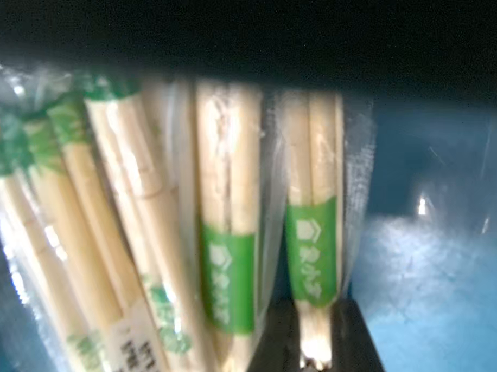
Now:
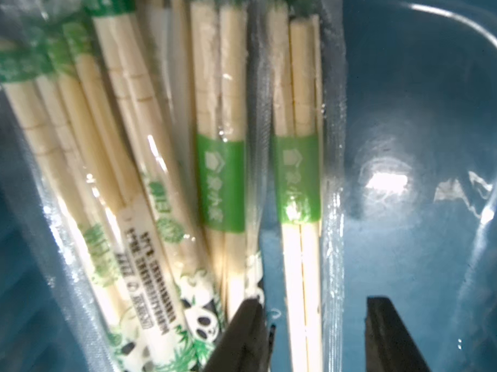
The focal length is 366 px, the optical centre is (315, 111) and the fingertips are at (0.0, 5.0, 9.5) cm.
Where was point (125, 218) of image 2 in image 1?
[121, 330]
